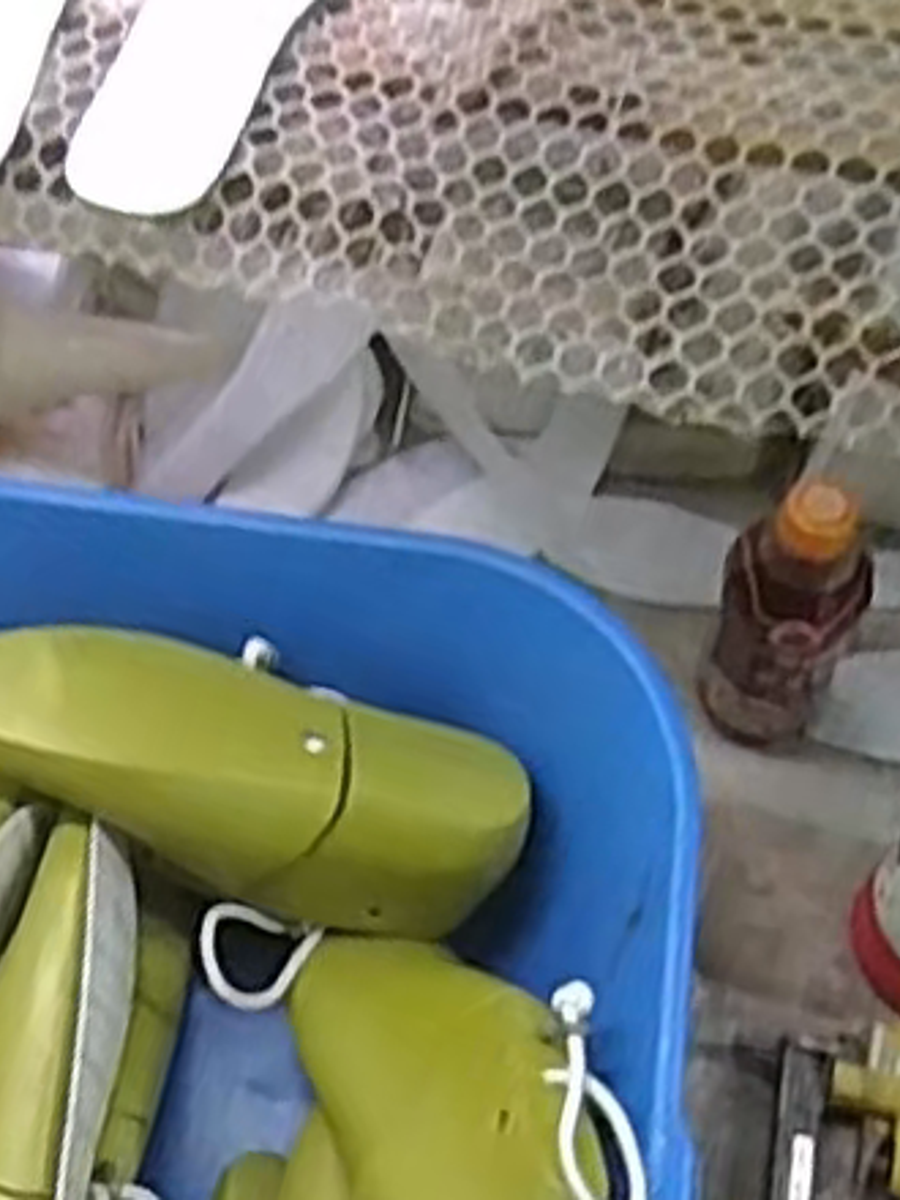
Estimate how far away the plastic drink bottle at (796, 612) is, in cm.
71.3
